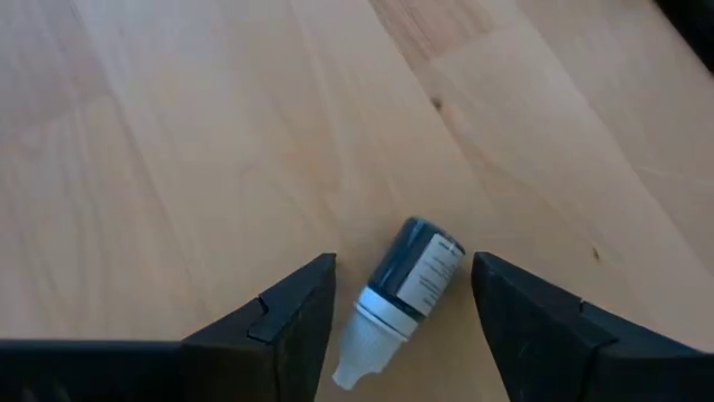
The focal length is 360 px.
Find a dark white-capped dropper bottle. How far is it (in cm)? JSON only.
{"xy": [409, 279], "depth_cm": 9.2}
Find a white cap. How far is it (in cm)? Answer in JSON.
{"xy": [380, 327], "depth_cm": 9.2}
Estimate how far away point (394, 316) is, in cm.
9.2
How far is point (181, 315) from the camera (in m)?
0.108
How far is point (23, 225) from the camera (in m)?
0.112
